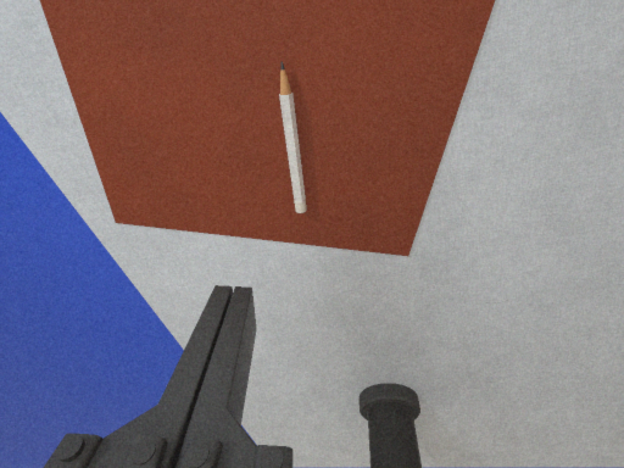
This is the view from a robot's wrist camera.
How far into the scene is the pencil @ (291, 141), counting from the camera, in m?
0.256
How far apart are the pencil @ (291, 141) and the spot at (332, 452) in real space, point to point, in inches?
24.8
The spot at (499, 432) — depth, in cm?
52.7
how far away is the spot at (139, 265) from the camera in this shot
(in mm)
367
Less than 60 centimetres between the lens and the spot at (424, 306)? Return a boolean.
True
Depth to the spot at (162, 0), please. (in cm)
21.6
